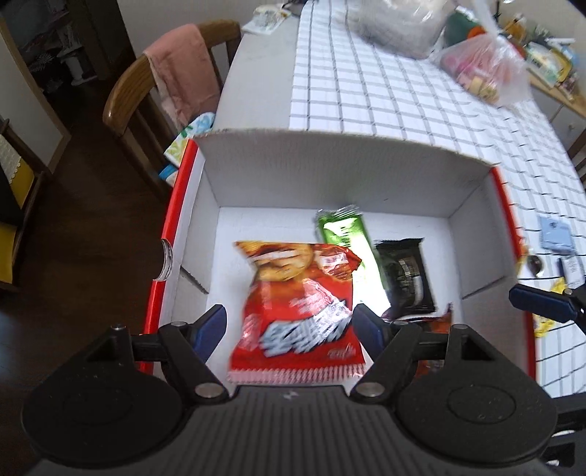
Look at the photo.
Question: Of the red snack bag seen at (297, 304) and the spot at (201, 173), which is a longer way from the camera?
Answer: spot at (201, 173)

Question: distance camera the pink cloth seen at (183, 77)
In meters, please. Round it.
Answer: 0.52

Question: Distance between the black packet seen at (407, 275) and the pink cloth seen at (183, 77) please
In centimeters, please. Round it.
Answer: 62

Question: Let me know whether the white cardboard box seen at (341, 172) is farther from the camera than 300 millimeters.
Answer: no

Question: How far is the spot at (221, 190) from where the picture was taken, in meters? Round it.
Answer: 0.27

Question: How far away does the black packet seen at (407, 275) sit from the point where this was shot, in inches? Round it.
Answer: 9

